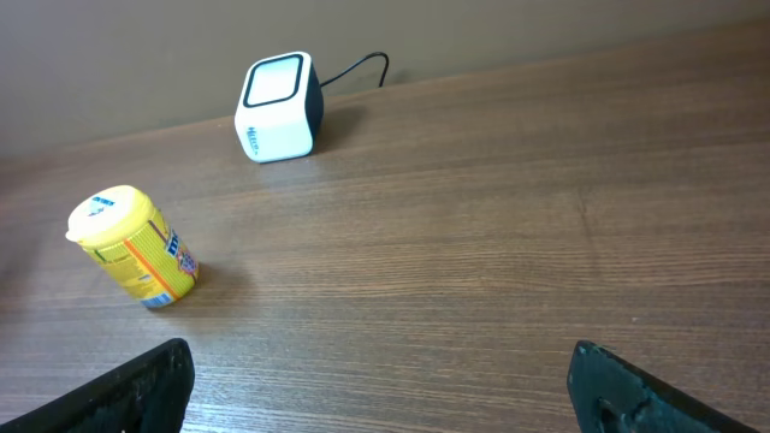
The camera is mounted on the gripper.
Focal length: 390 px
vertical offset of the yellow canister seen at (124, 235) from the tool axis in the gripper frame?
Down by 2.2 inches
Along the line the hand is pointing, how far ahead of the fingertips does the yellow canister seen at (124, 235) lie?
6.8 inches
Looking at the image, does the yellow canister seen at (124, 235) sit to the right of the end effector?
No
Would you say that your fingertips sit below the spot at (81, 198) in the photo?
Yes
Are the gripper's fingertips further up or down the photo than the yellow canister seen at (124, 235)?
Down
